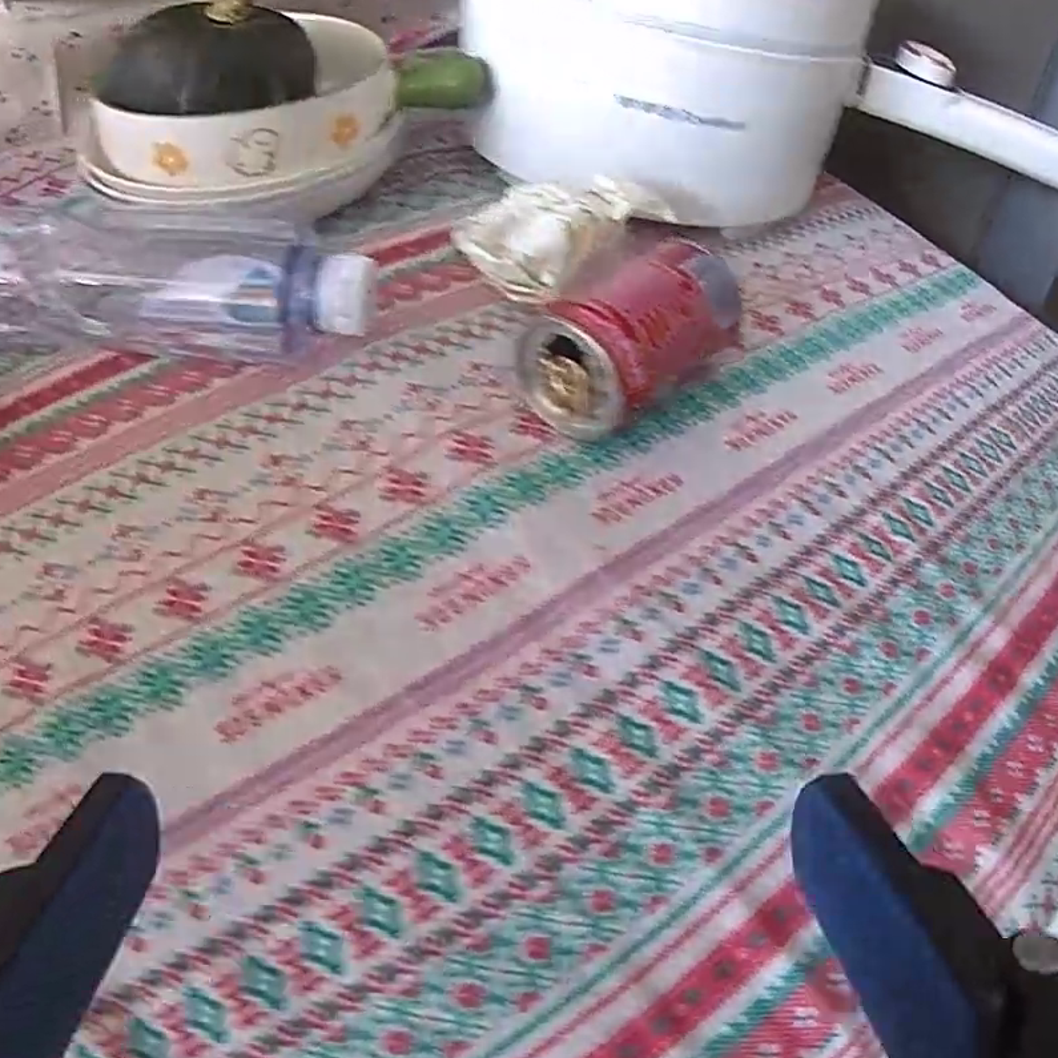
1. Give me the range from the camera to the red can at (607,350). (in inches)
10.4
2. Tell which is farther away: the white electric pot or the cloth at (474,1024).
white electric pot
3. Measured side to side, is the red can at (607,350) larger than 1.1 inches? Yes or no?
Yes.
